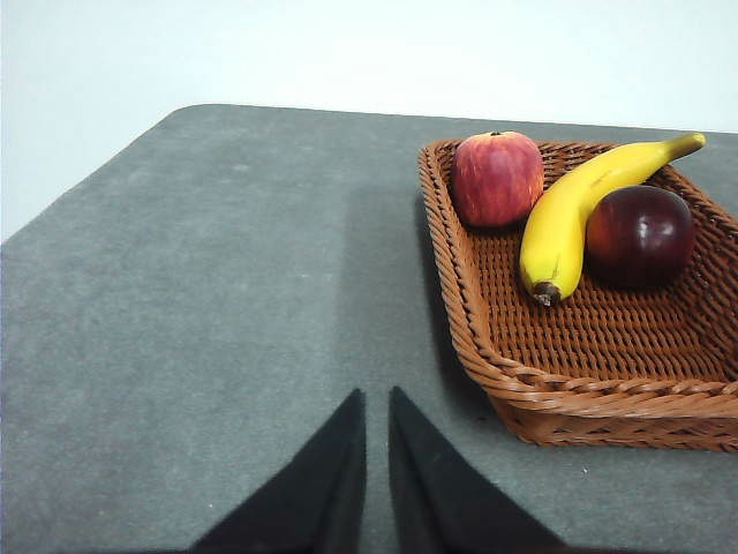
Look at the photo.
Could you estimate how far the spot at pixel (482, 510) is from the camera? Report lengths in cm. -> 7.3 centimetres
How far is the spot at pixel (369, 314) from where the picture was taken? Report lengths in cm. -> 33.5 centimetres
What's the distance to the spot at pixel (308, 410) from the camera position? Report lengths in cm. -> 26.6 centimetres
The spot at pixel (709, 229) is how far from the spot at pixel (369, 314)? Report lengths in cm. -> 22.5 centimetres
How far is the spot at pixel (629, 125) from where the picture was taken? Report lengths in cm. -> 72.5 centimetres
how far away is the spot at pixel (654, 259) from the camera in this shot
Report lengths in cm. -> 32.3 centimetres
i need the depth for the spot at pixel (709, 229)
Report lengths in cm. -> 33.8 centimetres
